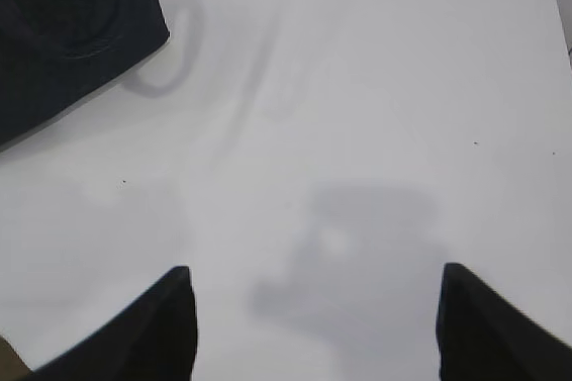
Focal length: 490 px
Move the end effector until it points at the lunch bag @ column 66, row 41 — how far in each direction, sideways and vertical (inches)?
Answer: 6.7 inches to the left / 1.0 inches up.
If the gripper moves 4.6 inches in the direction it points, is it still short of the lunch bag @ column 66, row 41, or not? Return a boolean.
Answer: True
